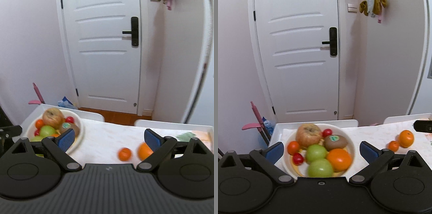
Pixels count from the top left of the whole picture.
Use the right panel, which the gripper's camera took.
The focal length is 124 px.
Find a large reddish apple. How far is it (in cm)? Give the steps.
Position in the image: (308, 134)
Opposite edges: (295, 139), (320, 129)
Span in pixels = sqrt((320 - 295)^2 + (139 - 129)^2) = 27 px
Real span ≈ 7.4 cm
Distance from the camera = focal length * real span / span in pixels = 124 * 7.4 / 27 = 34.0 cm
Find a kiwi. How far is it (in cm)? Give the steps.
Position in the image: (336, 141)
Opposite edges: (323, 144), (347, 139)
Span in pixels = sqrt((347 - 323)^2 + (144 - 139)^2) = 25 px
Real span ≈ 6.7 cm
Distance from the camera = focal length * real span / span in pixels = 124 * 6.7 / 25 = 33.2 cm
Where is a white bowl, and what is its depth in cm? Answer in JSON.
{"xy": [351, 143], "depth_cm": 33.1}
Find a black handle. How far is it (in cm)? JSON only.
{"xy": [331, 42], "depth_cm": 96.4}
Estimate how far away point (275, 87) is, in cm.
122.4
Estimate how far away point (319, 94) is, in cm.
131.4
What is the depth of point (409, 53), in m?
0.39
